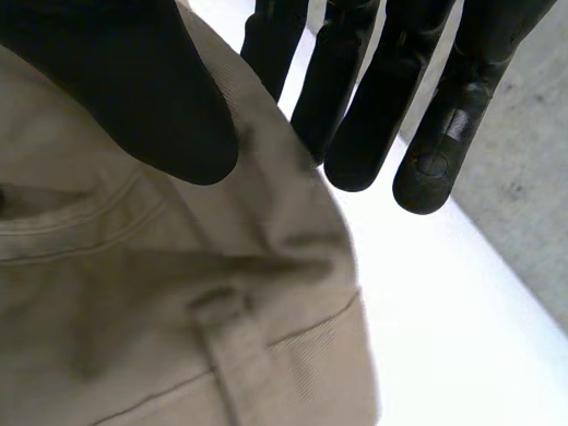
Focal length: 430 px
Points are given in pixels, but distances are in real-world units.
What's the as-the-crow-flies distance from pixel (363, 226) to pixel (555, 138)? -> Best guess: 0.293 metres.
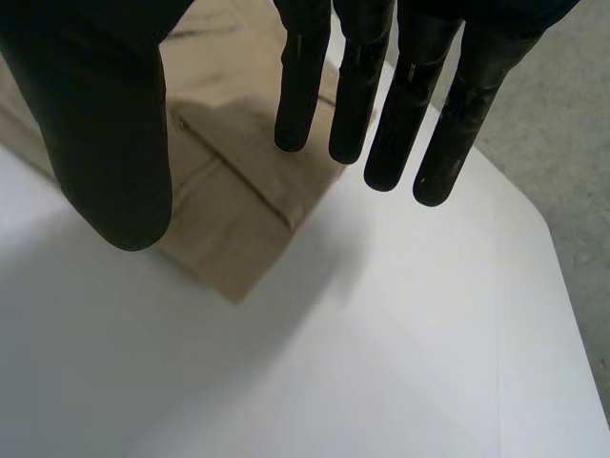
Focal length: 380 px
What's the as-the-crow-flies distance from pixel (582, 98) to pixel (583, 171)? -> Best guess: 0.111 metres.
